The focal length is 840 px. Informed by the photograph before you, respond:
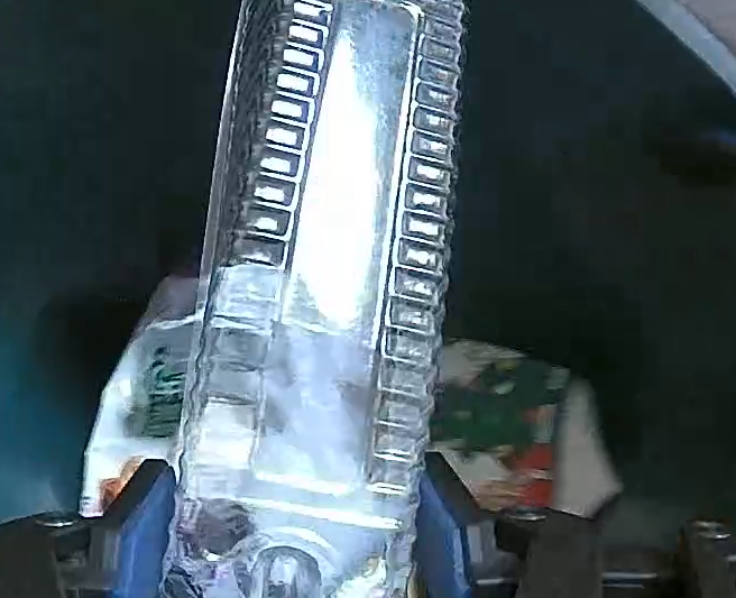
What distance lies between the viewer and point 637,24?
186 mm

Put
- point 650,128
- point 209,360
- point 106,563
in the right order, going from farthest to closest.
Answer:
point 650,128 → point 209,360 → point 106,563

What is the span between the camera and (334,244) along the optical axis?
0.480 feet

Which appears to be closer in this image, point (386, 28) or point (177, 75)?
point (386, 28)

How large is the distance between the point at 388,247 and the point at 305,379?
0.028 metres

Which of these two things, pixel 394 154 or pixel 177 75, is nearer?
pixel 394 154

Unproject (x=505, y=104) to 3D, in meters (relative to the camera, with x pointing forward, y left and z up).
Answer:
(0.242, -0.041, 0.057)

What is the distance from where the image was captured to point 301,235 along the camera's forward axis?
0.146 m

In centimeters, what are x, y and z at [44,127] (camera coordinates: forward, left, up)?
(22.8, 9.3, 5.0)

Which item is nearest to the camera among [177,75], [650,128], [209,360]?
[209,360]

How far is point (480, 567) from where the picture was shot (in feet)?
0.345

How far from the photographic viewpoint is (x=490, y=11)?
21.8cm

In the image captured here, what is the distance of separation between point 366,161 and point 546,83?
3.70 inches

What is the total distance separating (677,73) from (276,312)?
0.114 m

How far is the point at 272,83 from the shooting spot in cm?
15.1

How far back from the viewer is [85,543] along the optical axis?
101 mm

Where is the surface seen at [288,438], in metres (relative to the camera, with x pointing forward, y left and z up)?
(0.135, 0.013, -0.023)

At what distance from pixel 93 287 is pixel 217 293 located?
0.535ft

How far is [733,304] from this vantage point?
0.212 meters

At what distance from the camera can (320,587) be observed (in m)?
0.131

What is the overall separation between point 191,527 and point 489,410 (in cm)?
20.4

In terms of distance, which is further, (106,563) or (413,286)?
(413,286)
